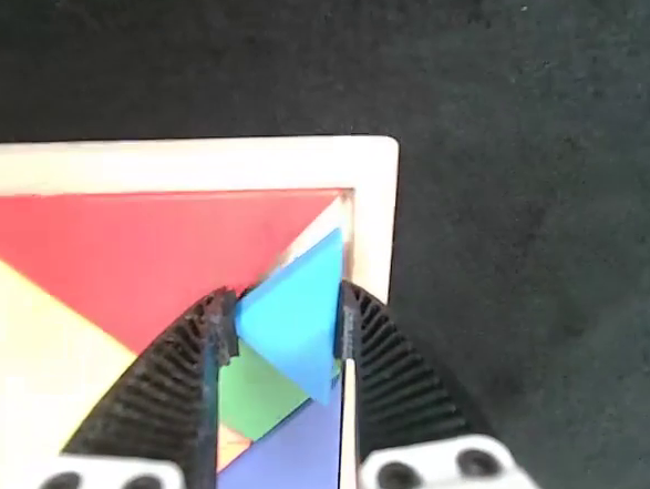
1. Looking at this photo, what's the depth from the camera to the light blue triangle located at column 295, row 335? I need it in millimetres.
131
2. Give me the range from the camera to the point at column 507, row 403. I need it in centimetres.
17.7
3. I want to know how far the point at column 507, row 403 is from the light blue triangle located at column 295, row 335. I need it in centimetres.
9.0
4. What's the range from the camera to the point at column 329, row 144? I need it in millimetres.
131
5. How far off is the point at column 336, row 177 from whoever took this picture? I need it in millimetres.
134
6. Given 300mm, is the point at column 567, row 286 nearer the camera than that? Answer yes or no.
Yes
